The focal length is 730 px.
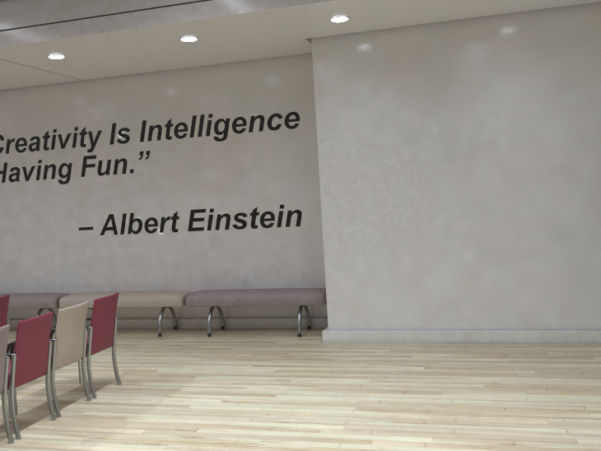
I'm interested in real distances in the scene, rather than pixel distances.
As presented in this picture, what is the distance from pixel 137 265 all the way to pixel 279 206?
7.24ft

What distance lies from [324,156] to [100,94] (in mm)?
3614

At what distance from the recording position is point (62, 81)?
10041 mm

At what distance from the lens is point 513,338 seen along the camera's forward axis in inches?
314

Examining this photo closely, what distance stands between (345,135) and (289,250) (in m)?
1.88

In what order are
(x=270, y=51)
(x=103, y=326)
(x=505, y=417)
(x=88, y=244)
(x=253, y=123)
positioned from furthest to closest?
(x=88, y=244), (x=253, y=123), (x=270, y=51), (x=103, y=326), (x=505, y=417)

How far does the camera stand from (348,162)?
8.36 meters

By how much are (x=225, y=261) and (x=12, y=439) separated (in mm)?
4621

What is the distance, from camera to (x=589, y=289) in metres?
7.81

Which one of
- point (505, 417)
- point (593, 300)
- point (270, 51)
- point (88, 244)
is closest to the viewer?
point (505, 417)

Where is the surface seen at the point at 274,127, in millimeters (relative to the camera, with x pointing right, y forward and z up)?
(-337, 9432, 1266)

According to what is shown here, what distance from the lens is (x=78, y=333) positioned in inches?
246

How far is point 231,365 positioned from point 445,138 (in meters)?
3.36

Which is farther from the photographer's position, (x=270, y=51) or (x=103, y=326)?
(x=270, y=51)

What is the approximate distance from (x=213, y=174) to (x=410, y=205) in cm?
283

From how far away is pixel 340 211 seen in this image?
8408 mm

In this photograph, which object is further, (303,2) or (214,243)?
(214,243)

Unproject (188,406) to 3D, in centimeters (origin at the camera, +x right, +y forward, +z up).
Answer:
(-93, 611, -152)

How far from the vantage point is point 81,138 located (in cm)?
1013

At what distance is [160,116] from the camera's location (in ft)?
32.2

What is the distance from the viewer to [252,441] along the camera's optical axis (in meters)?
5.18

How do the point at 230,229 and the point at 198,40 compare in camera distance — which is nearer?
the point at 198,40

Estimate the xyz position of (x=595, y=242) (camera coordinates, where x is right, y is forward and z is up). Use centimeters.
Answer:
(305, 777, -17)
